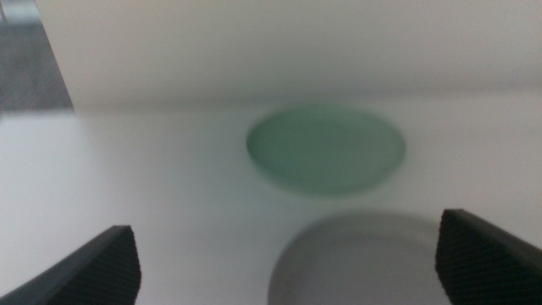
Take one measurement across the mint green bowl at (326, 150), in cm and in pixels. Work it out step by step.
True span: about 18.6 cm
Opposite edges: (247, 149), (406, 149)
Span in pixels = 406 - 247 = 159 px
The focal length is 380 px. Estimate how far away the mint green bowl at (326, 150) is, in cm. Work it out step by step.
Depth = focal length * true span / span in pixels = 380 * 18.6 / 159 = 44.5 cm
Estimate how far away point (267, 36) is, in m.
0.561
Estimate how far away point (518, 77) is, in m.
0.627
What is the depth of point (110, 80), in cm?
58.3
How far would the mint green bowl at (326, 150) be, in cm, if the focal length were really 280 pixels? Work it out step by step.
Depth = focal length * true span / span in pixels = 280 * 18.6 / 159 = 32.8 cm
